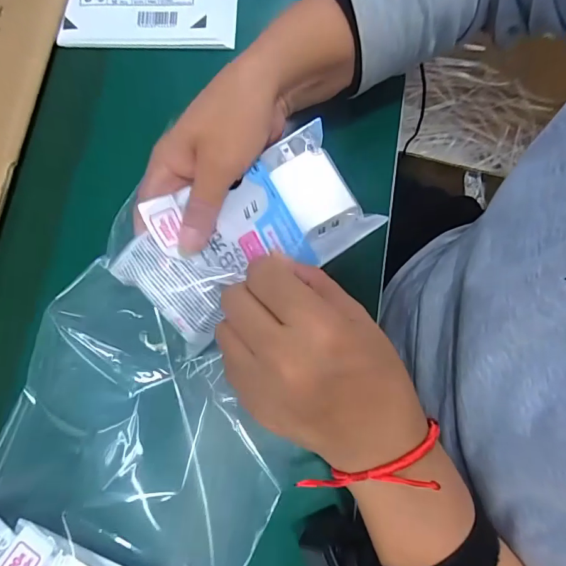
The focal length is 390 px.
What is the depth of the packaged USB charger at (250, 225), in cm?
25.2
